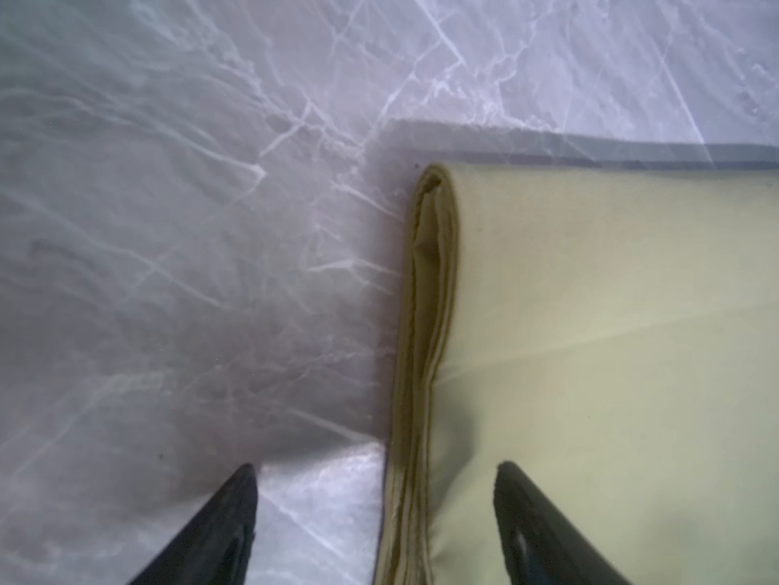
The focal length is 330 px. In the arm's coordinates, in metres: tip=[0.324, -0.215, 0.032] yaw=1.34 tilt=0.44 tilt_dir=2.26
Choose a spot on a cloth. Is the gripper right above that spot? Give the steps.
Cloth: at (634, 346)
Where the gripper would land: (360, 447)
Offset right in the picture ≈ 0.097 m
Offset up in the picture ≈ 0.030 m
Picture right, in the arm's axes = (cos(yaw), sin(yaw)) = (cos(1.34), sin(1.34)) = (0.229, 0.973)
Picture up, in the arm's axes = (-sin(yaw), cos(yaw)) = (-0.973, 0.229)
Move = offset right × picture right + offset up × picture up = 0.097 × (0.229, 0.973) + 0.030 × (-0.973, 0.229) = (-0.007, 0.101) m
Target = tip + move = (0.324, -0.215) + (-0.007, 0.101) = (0.317, -0.114) m
Distance to move = √((-0.007)² + 0.101²) = 0.101 m
Lined up (within 0.02 m)? 0.101 ≥ 0.02, so no
